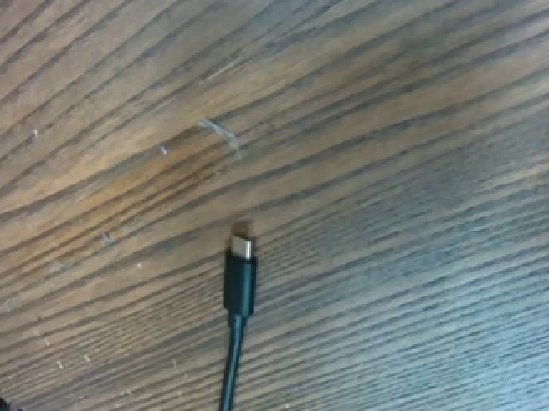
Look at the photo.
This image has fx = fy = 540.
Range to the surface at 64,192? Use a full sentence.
Seen from the camera, the surface at 64,192 lies at a depth of 19.2 centimeters.
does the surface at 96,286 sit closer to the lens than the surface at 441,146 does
no
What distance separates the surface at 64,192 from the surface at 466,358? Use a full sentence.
The estimated distance from the surface at 466,358 to the surface at 64,192 is 15.3 centimeters.
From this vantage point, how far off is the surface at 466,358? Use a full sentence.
From where the picture was taken, the surface at 466,358 is about 18.7 centimeters away.
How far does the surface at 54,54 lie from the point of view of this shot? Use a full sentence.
The photo places the surface at 54,54 at a depth of 17.8 centimeters.
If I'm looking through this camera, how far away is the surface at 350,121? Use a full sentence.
The photo places the surface at 350,121 at a depth of 16.9 centimeters.
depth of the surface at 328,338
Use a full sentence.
The photo places the surface at 328,338 at a depth of 19.3 centimeters.
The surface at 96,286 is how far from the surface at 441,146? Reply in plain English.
Straight-line distance, the surface at 441,146 to the surface at 96,286: 13.2 centimeters.
